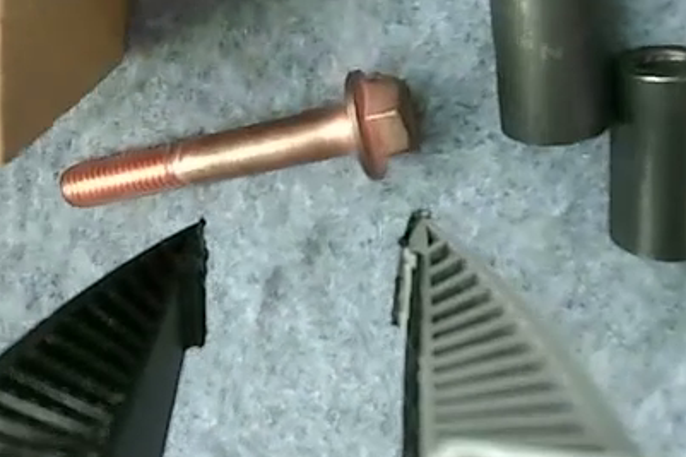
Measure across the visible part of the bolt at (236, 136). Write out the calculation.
Physical size ≈ 6.2 cm
Edge pixels: (125, 148), (419, 118)
Size in pixels = √((419 − 125)² + (148 − 118)²) = 296 px
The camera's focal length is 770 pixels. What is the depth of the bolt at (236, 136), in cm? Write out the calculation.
Distance from the camera = focal length × physical size / size in pixels = 770 × 6.2 / 296 = 16.1 cm
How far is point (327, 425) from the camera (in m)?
0.181
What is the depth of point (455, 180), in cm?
15.2
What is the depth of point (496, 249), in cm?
15.6
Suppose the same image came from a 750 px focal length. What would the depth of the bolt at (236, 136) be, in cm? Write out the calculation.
Distance from the camera = focal length × physical size / size in pixels = 750 × 6.2 / 296 = 15.7 cm
